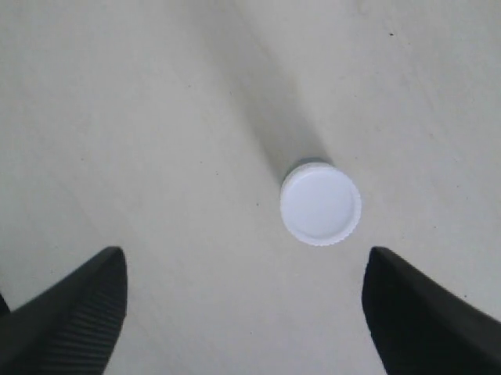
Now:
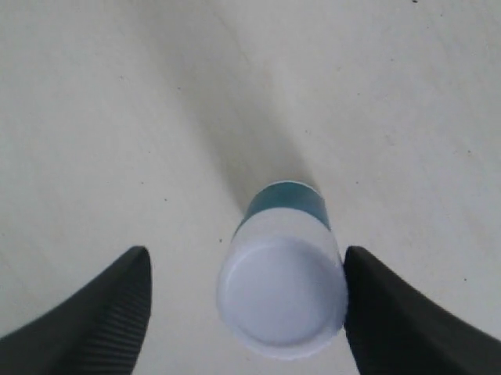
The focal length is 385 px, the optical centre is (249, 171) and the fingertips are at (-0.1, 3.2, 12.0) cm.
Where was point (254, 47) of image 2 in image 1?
[282, 62]
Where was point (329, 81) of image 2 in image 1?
[336, 87]
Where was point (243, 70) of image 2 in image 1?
[275, 79]
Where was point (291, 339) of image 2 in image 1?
[327, 232]
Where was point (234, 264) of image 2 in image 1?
[291, 186]
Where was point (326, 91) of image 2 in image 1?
[334, 94]
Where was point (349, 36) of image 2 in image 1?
[347, 55]
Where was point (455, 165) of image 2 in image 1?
[423, 144]
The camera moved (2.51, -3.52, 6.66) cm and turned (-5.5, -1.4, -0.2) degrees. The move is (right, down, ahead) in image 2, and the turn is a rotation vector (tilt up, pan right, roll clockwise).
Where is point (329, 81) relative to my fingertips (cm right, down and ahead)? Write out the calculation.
In image 1: (336, 87)
Lens distortion: small
Without the rotation = (336, 87) rotated by (5.5, 1.4, 0.2) degrees = (349, 47)
Shift in y = 47 - 81 = -34 px
Pixels from centre = 47 - 171 = -124 px
Depth = (focal length × move down - pixels from centre × move ahead) / shift = (385 × (-3.52) - (-124) × 6.66) / (-34) = (-1355.2 - (-825.84)) / (-34) = -529.36 / (-34) = 15.6 cm
Right of the camera = (x - centre x) × depth / focal length = (329 - 249) × 15.6 / 385 = 3.2 cm
Down from the camera = (y - centre y) × depth / focal length = (81 - 171) × 15.6 / 385 = -3.6 cm
From the fingertips = (right, down, depth) - fingertips = (3.2, -3.6, 15.6) - (-0.1, 3.2, 12.0) = (3.3, -6.8, 3.6) cm
Between the fingers? no
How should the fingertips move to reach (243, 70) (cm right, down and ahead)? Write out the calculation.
In image 1: (275, 79)
Lens distortion: small
Without the rotation = (275, 79) rotated by (5.5, 1.4, 0.2) degrees = (286, 39)
Shift in x = 286 - 243 = 43 px
Pixels from centre = 286 - 249 = 37 px
Depth = (focal length × move right - pixels from centre × move ahead) / shift = (385 × 2.51 - 37 × 6.66) / 43 = (966.35 - 246.42) / 43 = 719.93 / 43 = 16.7 cm
Right of the camera = (x - centre x) × depth / focal length = (243 - 249) × 16.7 / 385 = -0.3 cm
Down from the camera = (y - centre y) × depth / focal length = (70 - 171) × 16.7 / 385 = -4.4 cm
From the fingertips = (right, down, depth) - fingertips = (-0.3, -4.4, 16.7) - (-0.1, 3.2, 12.0) = (-0.2, -7.6, 4.7) cm
Between the fingers? no
